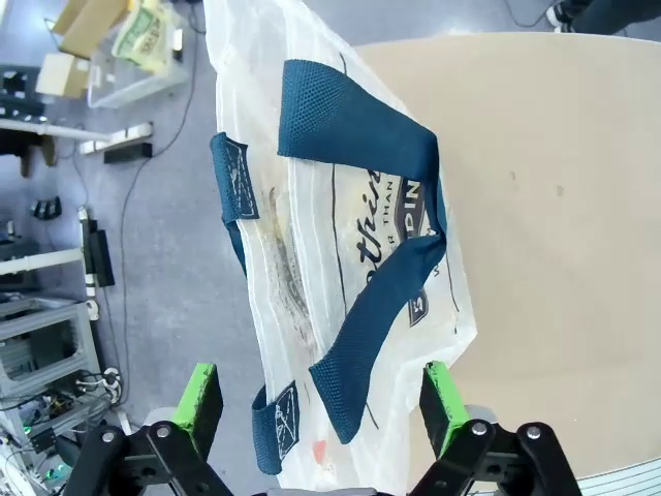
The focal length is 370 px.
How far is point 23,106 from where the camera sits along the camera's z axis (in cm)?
150.8

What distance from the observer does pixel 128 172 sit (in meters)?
1.604

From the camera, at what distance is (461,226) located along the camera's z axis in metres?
0.392

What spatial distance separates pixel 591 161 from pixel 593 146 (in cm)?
1.9

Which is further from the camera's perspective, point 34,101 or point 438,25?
point 34,101

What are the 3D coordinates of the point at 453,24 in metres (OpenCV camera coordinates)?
(0.451, -0.796, 1.062)

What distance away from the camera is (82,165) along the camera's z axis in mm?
1690

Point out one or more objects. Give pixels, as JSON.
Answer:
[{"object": "slack navy strap", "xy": [362, 311]}]

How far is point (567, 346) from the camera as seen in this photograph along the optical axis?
38.0 cm

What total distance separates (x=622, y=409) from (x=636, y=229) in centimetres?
25.0

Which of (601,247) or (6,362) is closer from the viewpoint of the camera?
(601,247)

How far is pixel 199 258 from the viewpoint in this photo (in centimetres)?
154.0

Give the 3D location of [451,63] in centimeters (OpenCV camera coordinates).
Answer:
(14.5, -21.6, 36.6)

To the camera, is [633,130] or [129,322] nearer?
[633,130]

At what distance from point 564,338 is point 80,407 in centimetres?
225.6

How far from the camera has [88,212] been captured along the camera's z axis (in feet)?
5.615

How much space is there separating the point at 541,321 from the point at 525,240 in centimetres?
10.0

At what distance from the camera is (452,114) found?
37.6 cm
